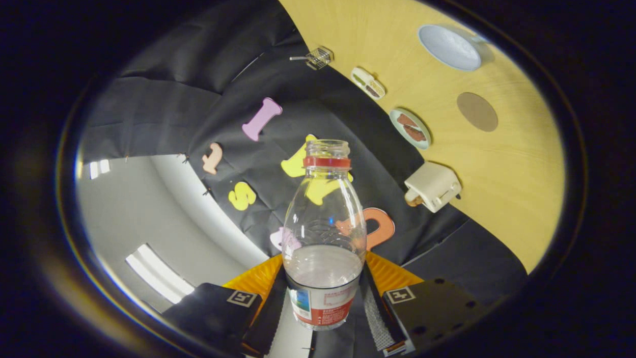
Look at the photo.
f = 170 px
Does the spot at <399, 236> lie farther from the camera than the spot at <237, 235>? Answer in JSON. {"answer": false}
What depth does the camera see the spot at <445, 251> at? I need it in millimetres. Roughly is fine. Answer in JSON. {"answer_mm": 681}
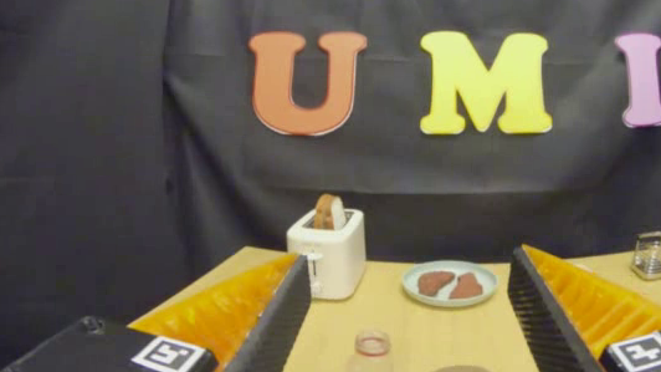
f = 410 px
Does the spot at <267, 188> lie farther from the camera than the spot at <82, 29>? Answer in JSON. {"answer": true}
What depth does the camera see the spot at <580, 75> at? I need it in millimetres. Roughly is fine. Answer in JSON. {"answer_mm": 901}
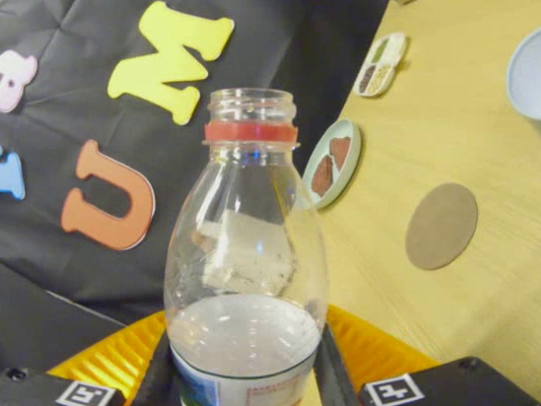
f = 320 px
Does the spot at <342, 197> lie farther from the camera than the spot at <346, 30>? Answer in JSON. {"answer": false}
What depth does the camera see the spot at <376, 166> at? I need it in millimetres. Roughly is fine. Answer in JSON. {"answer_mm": 503}
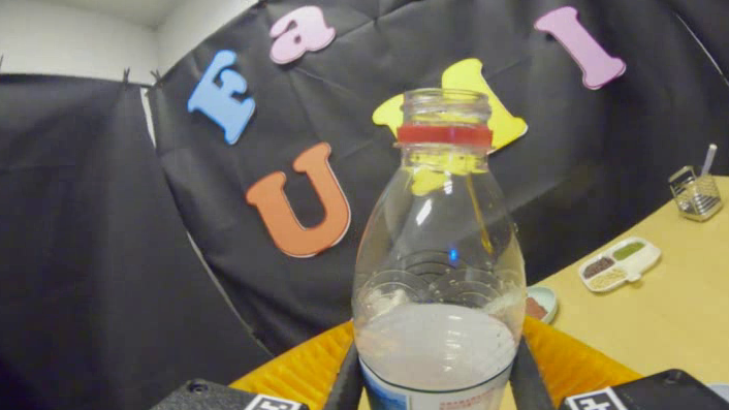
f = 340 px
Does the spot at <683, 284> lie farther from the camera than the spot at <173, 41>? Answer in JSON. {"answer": false}
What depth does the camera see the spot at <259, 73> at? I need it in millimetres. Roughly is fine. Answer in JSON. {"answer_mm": 1051}
